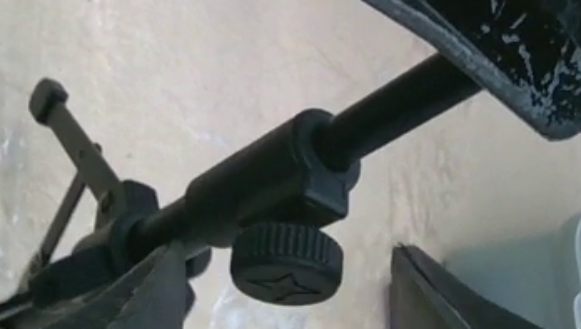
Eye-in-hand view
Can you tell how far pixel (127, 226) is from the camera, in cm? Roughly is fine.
Seen from the camera, pixel (127, 226) lies at a depth of 19 centimeters.
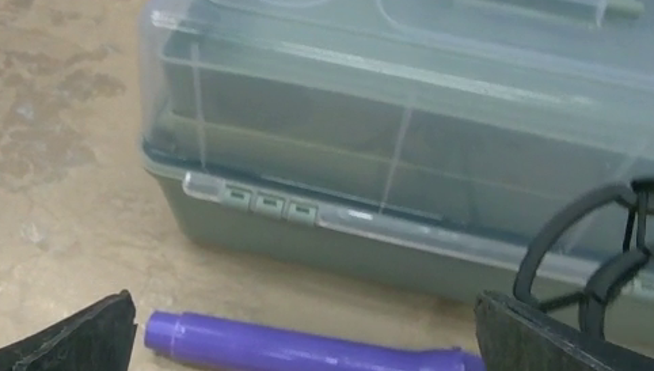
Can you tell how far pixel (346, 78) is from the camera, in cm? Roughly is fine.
Seen from the camera, pixel (346, 78) lies at a depth of 29 centimeters.
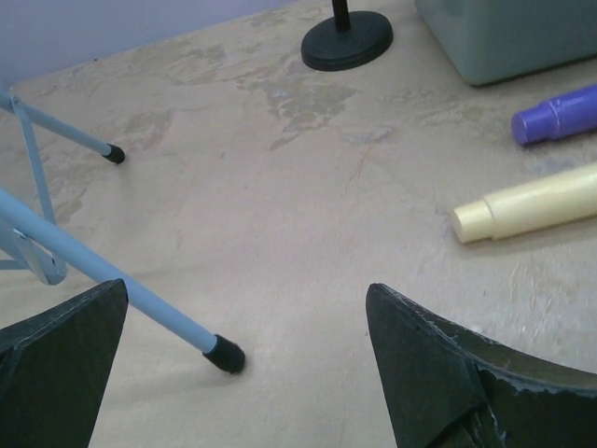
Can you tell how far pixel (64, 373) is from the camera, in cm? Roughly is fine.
Seen from the camera, pixel (64, 373) lies at a depth of 10 centimeters.
